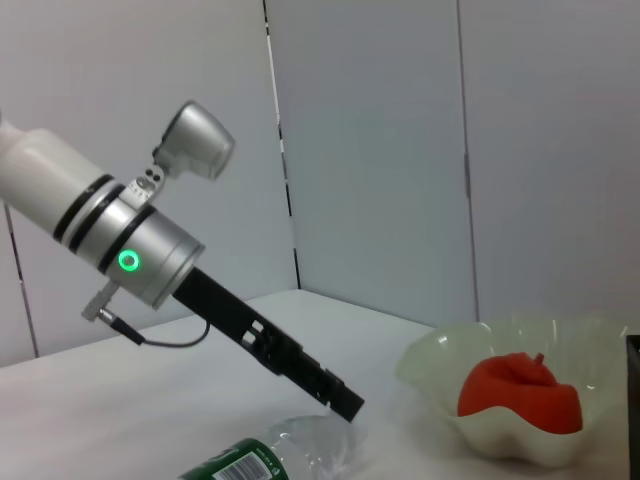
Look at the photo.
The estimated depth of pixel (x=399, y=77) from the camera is 71 centimetres.
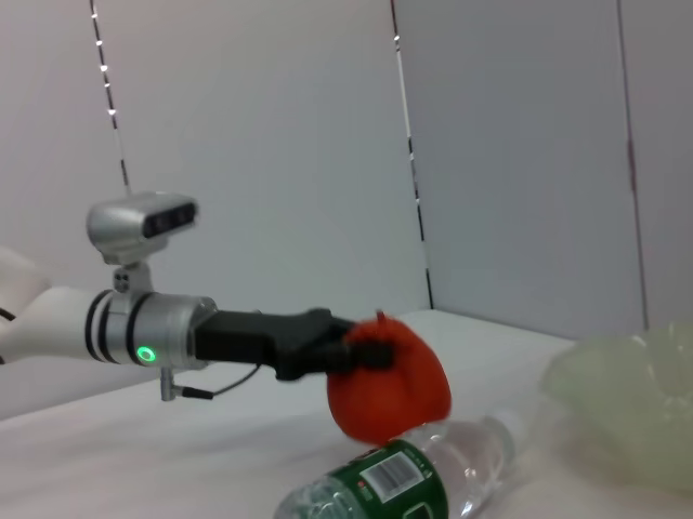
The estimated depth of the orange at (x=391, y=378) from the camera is 48 centimetres.
